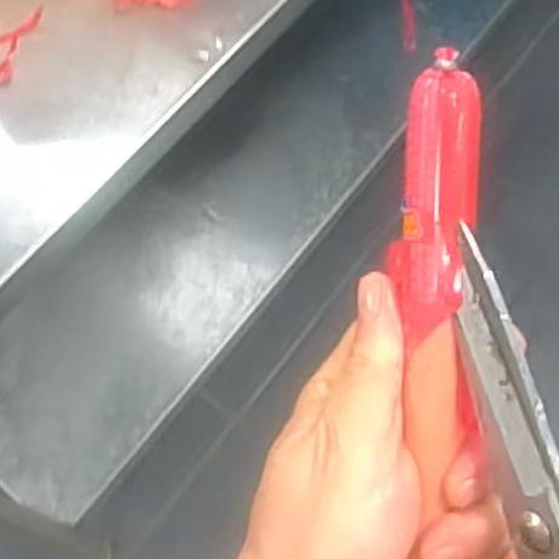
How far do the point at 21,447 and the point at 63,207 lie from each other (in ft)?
2.099

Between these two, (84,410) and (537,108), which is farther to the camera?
(537,108)

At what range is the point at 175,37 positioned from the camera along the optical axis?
2.327ft

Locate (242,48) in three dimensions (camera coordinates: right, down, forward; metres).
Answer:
(-0.031, -0.191, 0.706)

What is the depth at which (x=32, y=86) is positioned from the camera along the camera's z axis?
0.700 m

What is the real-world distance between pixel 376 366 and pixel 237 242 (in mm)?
1032

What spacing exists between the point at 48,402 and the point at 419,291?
1.027 metres

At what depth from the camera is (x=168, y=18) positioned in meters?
0.717

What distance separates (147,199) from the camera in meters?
1.224

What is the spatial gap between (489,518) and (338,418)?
55mm

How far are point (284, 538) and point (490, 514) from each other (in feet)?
0.205

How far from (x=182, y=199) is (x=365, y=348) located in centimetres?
102.7

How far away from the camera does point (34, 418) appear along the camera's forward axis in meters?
1.223

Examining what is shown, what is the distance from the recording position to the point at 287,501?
28.1 cm

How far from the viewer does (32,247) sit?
2.137 ft

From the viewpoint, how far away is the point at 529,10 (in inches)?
61.92

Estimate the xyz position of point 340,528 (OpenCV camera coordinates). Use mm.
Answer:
(18, 69, 266)

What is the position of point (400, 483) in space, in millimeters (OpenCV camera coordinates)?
(37, 59, 274)

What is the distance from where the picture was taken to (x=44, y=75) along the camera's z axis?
2.305ft
